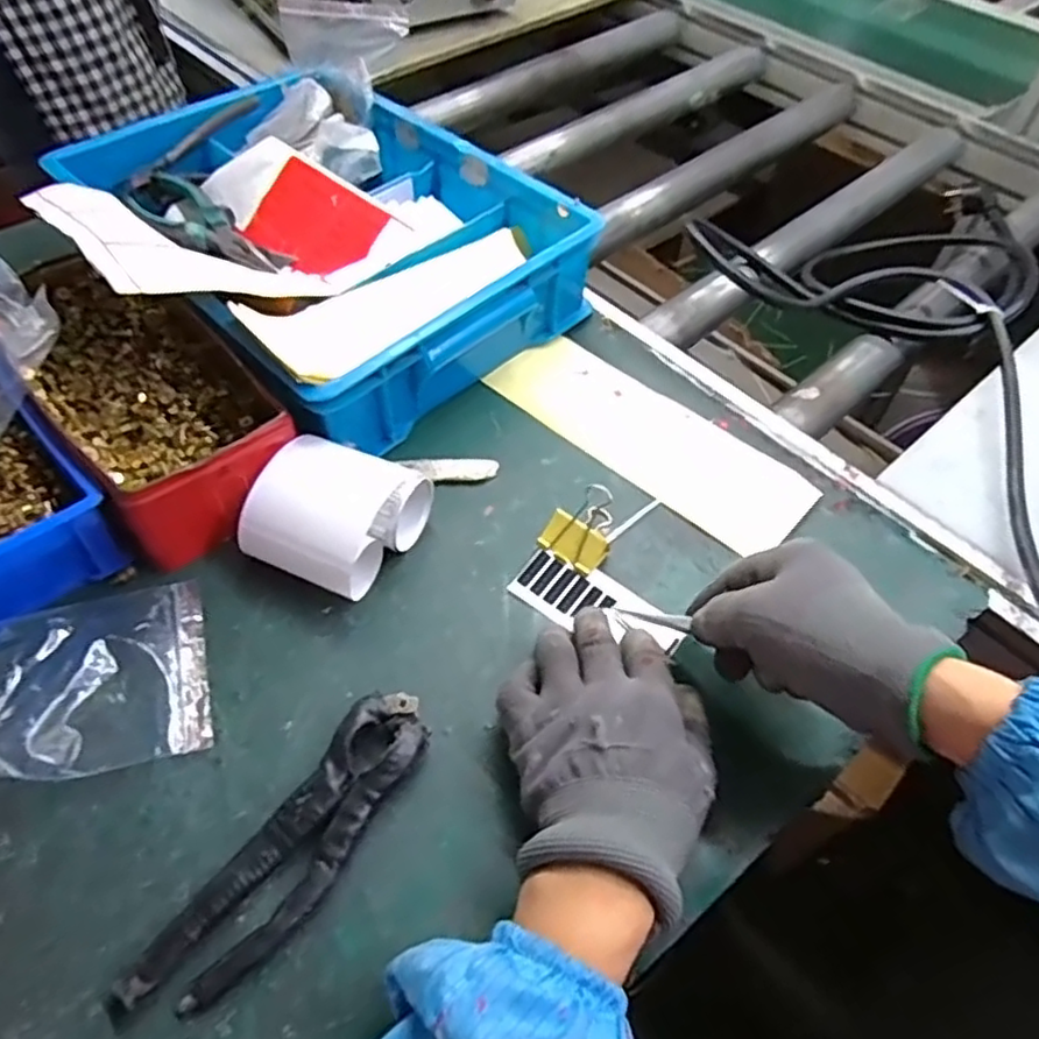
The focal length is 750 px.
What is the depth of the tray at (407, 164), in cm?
60.6
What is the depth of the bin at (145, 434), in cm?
50.9
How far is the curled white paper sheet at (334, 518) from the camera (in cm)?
46.4
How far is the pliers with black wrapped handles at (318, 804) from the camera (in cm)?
36.2
